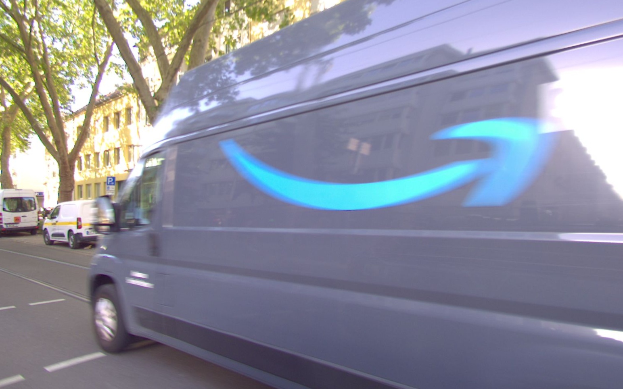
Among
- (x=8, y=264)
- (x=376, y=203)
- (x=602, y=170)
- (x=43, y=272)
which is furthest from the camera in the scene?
(x=8, y=264)

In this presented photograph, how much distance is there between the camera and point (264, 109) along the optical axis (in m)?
2.57

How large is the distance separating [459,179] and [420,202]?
0.19 meters

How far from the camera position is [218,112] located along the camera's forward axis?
288 centimetres

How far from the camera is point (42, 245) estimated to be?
1704 cm

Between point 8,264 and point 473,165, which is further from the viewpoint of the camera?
point 8,264

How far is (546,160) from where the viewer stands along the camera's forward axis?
4.98 feet

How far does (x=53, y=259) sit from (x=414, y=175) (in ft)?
43.7

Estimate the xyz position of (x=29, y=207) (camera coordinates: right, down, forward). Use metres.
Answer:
(-15.66, 0.71, 21.09)

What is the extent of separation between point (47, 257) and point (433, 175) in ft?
45.8

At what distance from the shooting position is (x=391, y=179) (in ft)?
6.37

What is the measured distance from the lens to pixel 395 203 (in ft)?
6.33

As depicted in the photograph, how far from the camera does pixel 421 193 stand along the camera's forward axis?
1.82 metres

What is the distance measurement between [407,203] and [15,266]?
12.0 m

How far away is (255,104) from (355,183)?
3.22 feet

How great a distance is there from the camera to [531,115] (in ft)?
5.13

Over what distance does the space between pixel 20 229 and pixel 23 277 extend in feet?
50.7

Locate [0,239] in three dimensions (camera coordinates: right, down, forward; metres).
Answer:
(-17.06, 2.40, 20.64)

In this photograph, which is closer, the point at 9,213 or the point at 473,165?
the point at 473,165

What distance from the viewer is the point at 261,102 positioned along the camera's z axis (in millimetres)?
2650

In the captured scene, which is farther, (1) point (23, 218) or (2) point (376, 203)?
(1) point (23, 218)

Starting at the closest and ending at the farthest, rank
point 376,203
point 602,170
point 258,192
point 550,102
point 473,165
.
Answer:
point 602,170, point 550,102, point 473,165, point 376,203, point 258,192

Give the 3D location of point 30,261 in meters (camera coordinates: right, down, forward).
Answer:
(-8.38, 1.93, 11.28)
